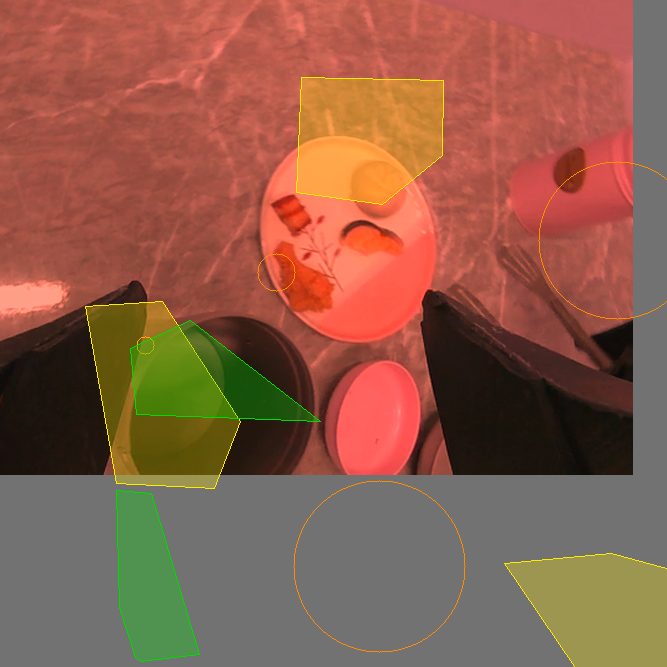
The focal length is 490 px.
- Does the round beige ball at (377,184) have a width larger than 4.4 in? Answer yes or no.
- no
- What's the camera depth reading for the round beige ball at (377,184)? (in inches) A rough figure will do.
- about 19 in
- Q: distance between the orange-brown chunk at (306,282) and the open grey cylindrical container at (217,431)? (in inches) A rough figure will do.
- about 5 in
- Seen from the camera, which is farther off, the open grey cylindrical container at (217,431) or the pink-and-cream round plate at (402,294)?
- the pink-and-cream round plate
